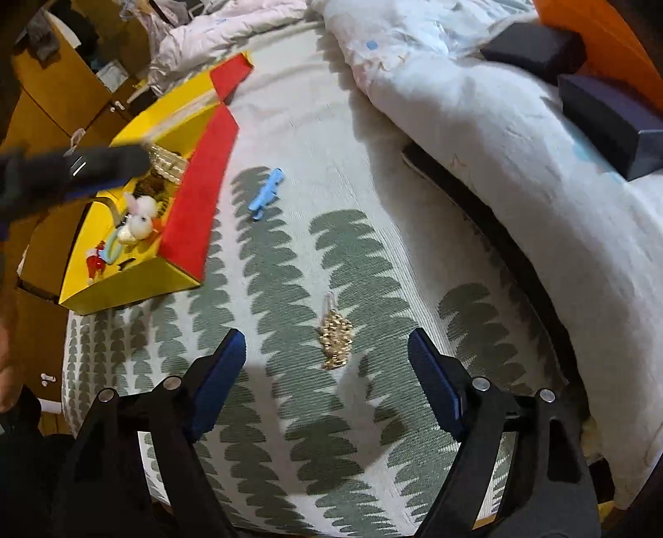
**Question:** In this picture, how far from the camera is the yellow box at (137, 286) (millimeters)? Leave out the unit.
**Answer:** 200

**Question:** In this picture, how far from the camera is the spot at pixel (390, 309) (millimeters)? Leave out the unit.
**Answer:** 172

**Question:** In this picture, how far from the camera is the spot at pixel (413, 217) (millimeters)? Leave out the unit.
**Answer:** 201

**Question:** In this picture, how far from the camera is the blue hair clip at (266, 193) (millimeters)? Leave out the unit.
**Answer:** 224

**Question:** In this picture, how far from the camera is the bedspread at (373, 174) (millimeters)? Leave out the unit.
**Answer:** 226

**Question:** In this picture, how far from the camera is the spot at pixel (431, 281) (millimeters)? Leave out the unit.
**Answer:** 177

